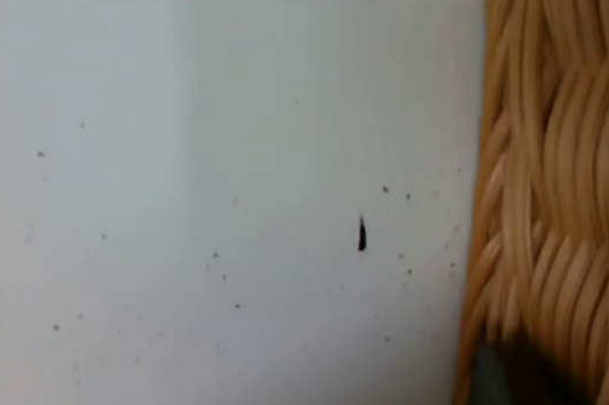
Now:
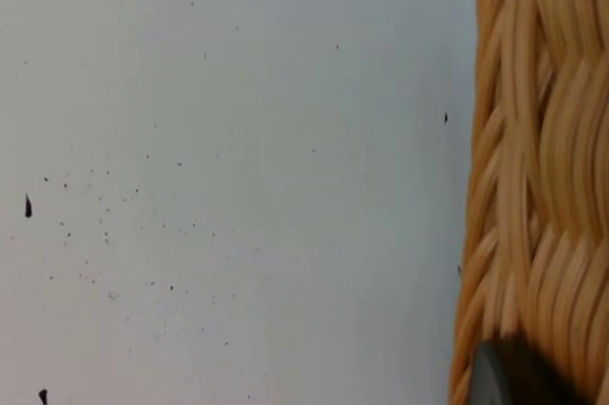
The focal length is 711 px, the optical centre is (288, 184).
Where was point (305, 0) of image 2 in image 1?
out of view
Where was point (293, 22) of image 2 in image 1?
out of view
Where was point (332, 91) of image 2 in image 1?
out of view
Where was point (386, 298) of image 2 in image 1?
out of view
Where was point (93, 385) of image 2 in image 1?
out of view
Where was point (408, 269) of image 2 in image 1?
out of view
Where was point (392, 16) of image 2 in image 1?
out of view
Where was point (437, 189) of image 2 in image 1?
out of view
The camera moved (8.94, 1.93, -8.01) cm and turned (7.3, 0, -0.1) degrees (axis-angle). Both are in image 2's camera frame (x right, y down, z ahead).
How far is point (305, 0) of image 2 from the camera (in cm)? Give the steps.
Same point in image 1: out of view, so can't triangulate
Depth by eye ≈ 24.7 cm
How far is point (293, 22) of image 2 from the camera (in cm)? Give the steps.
Same point in image 1: out of view, so can't triangulate
Depth by eye ≈ 24.5 cm
